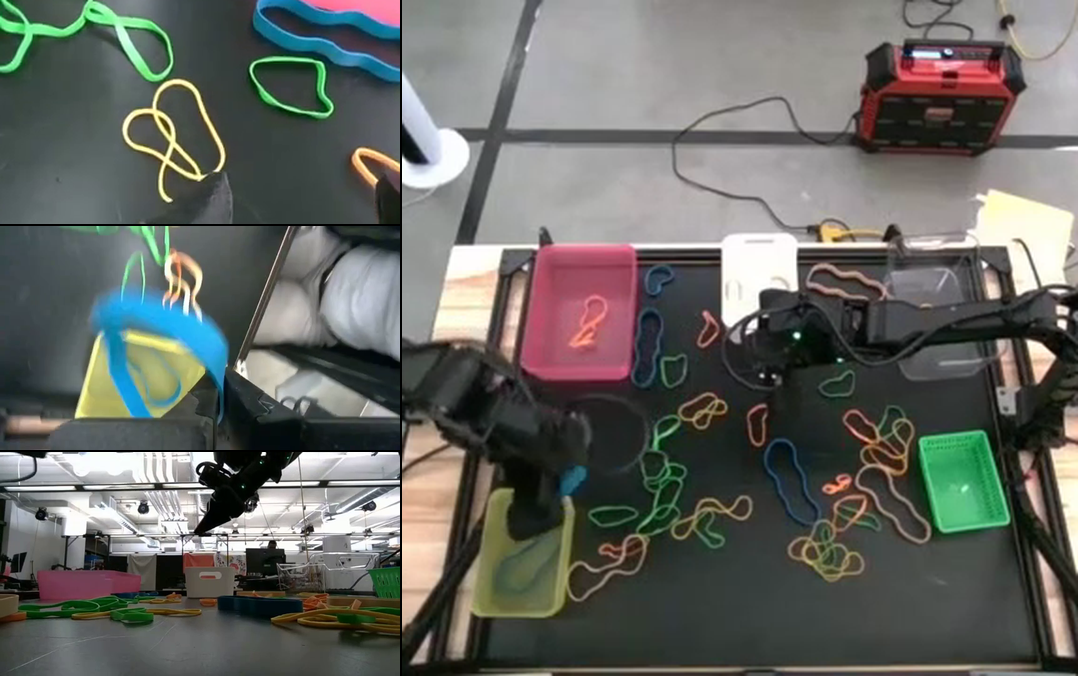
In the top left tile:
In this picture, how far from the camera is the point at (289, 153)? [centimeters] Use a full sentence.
Along the camera's viewing axis, the point at (289, 153) is 27 cm out.

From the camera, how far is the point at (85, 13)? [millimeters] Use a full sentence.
Along the camera's viewing axis, the point at (85, 13) is 292 mm out.

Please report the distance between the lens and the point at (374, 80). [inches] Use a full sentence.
The distance between the lens and the point at (374, 80) is 12 in.

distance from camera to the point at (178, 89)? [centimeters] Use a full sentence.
Measured from the camera, the point at (178, 89) is 28 cm away.

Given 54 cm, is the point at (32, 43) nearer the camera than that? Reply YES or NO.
YES.

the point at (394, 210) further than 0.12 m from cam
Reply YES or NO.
NO.

